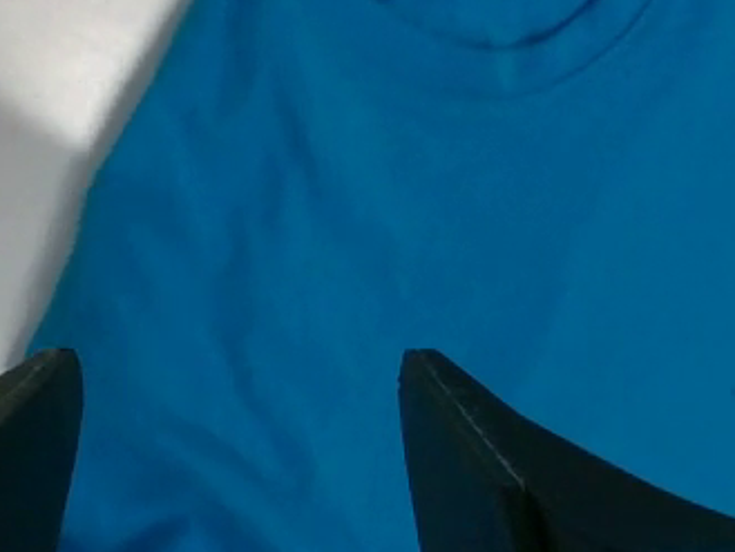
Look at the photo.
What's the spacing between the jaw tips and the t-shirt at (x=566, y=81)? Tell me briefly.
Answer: 0.171 m away.
